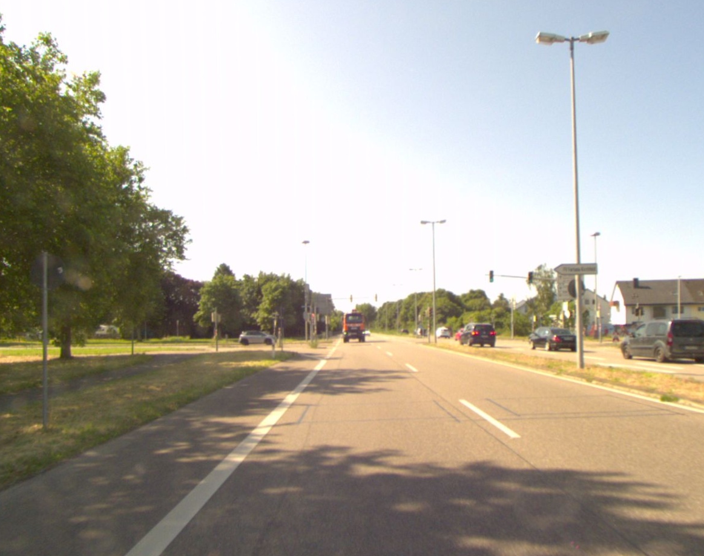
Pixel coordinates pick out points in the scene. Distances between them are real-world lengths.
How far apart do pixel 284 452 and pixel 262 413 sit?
3692 millimetres

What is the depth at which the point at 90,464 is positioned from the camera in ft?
23.7

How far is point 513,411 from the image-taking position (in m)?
10.3

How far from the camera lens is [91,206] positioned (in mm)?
20227

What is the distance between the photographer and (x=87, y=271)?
2195cm

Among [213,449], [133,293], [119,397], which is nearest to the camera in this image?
[213,449]

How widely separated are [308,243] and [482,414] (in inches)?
2255

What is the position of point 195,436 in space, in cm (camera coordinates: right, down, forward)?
(-261, 265, 894)

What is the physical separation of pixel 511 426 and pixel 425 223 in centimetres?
3864

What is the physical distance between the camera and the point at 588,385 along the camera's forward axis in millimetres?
13714

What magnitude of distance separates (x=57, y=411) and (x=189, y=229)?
93.2 feet

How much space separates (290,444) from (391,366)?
1490 centimetres

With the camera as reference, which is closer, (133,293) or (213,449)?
(213,449)

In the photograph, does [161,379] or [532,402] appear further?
[161,379]

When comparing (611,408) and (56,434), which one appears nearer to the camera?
(56,434)

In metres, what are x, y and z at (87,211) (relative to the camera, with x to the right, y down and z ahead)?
(-9.42, -2.28, 19.91)

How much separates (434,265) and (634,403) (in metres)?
35.5

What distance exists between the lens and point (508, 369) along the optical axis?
18993 millimetres

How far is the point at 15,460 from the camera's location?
23.9 ft

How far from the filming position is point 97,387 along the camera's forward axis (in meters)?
18.0

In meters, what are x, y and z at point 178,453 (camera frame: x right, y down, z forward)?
(-2.51, 2.54, 7.71)

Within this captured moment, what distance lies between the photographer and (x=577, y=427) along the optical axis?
8.59 meters

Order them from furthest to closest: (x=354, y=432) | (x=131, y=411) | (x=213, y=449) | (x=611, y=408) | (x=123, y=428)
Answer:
(x=131, y=411), (x=611, y=408), (x=123, y=428), (x=354, y=432), (x=213, y=449)
